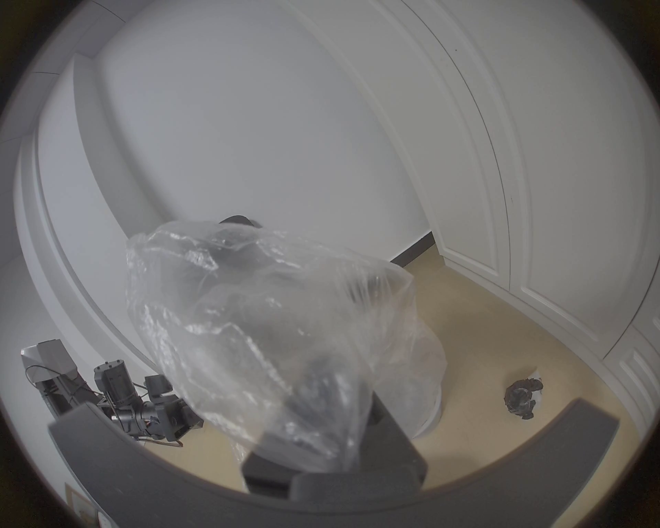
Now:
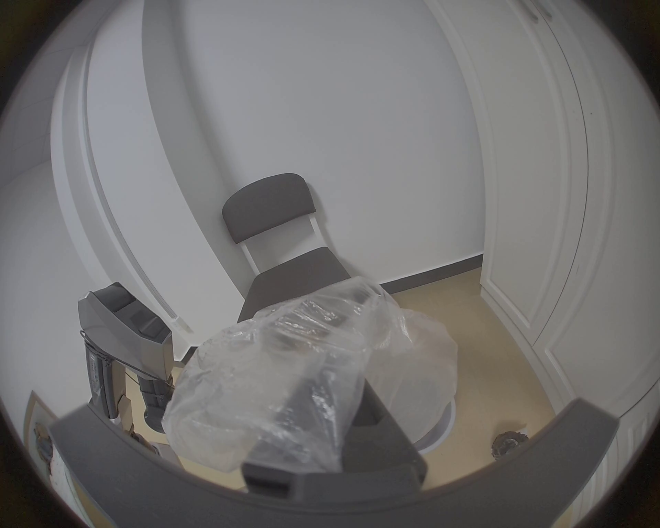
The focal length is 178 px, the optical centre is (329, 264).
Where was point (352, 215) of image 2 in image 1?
[300, 235]
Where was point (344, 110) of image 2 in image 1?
[263, 147]
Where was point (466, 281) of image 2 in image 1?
[429, 258]
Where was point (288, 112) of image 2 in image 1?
[217, 164]
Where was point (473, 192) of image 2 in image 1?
[403, 176]
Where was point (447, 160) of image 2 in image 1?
[368, 158]
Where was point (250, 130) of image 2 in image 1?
[190, 189]
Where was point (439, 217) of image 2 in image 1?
[379, 210]
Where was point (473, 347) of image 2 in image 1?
[453, 314]
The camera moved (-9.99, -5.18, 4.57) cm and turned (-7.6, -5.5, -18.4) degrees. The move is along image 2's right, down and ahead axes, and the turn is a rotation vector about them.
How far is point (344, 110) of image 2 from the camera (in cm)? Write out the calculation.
In image 1: (263, 147)
Lens distortion: too large to triangulate
Estimated depth ≈ 57.6 cm
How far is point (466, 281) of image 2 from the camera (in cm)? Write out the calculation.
In image 1: (429, 258)
Lens distortion: too large to triangulate
Estimated depth ≈ 85.4 cm
